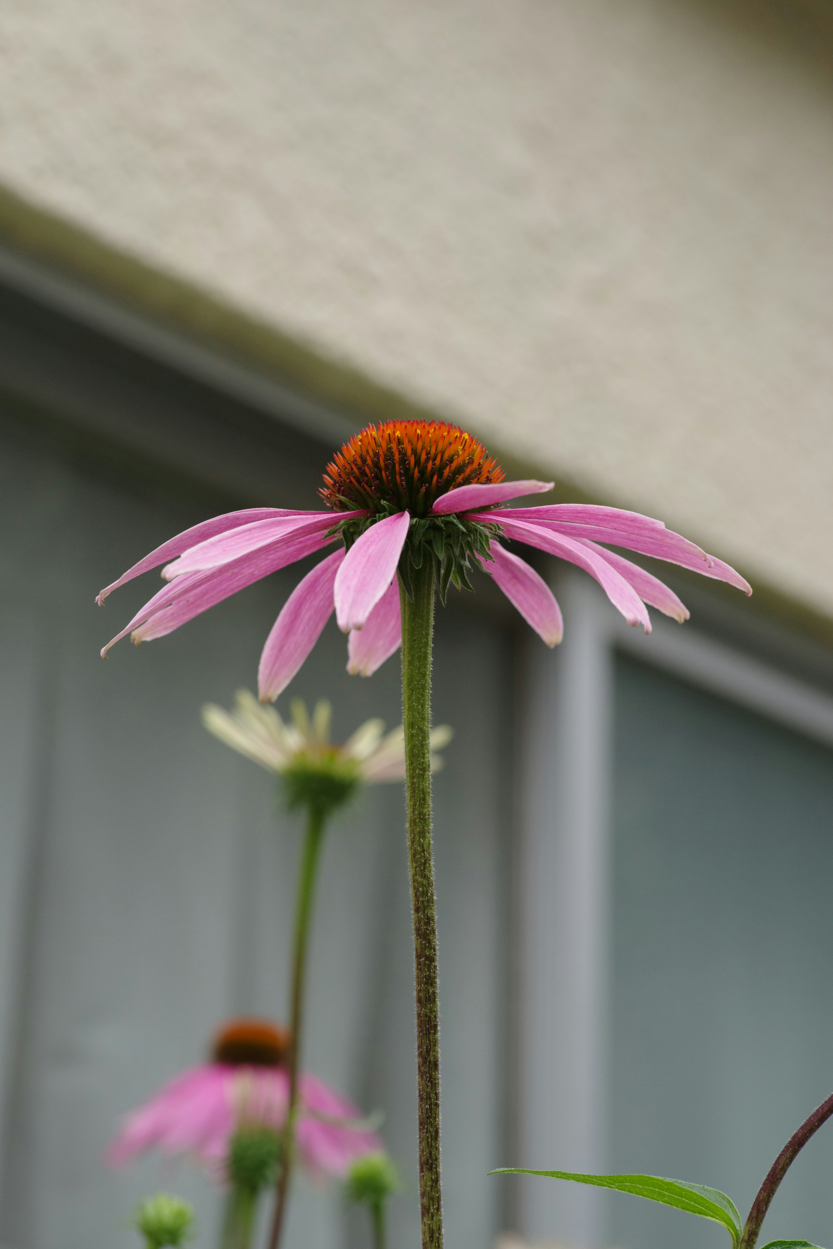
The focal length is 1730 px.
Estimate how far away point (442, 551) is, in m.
0.268
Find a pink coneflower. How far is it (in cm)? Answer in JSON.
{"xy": [377, 536], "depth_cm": 25.3}
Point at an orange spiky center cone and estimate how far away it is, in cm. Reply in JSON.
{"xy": [406, 467], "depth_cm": 28.5}
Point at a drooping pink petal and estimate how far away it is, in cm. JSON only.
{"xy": [627, 536], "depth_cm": 26.2}
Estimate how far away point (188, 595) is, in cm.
26.3
